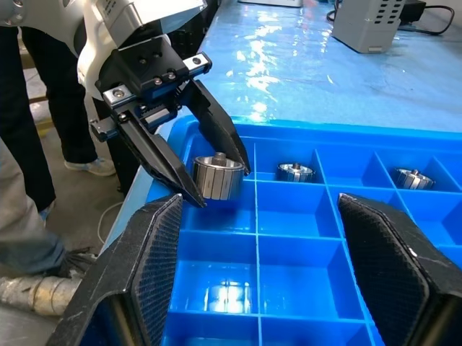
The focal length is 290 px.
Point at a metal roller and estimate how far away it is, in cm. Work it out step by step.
Position in the image: (217, 174)
Endpoints: (192, 173), (242, 178)
Size in the image = √((242 - 192)² + (178 - 173)²) = 50 px
Actual size ≈ 3.4 cm
Depth = focal length · actual size / size in the image = 290 · 3.4 / 50 = 19.7 cm
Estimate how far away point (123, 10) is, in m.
0.14
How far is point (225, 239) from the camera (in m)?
0.19
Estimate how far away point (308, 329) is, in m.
0.15
